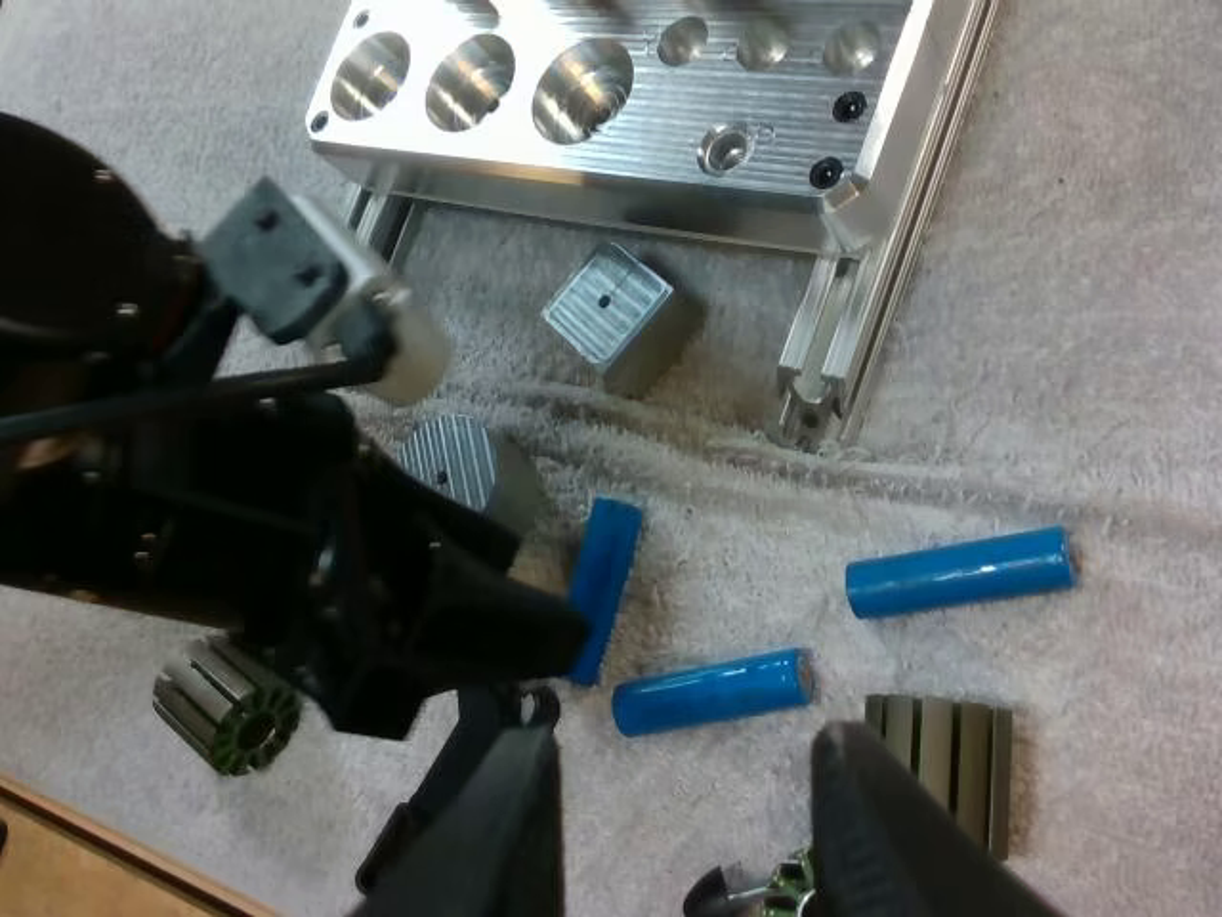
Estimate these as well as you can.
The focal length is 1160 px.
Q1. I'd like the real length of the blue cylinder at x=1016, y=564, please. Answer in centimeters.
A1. roughly 6.4 centimeters

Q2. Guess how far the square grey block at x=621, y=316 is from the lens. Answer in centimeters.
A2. roughly 40.9 centimeters

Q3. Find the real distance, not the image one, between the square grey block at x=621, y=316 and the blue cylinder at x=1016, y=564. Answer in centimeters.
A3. roughly 15.8 centimeters

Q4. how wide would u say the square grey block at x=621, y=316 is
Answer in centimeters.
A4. roughly 4.7 centimeters

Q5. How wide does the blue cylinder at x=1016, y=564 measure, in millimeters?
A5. roughly 17 millimeters

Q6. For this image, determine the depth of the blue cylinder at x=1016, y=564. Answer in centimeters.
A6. roughly 33.6 centimeters

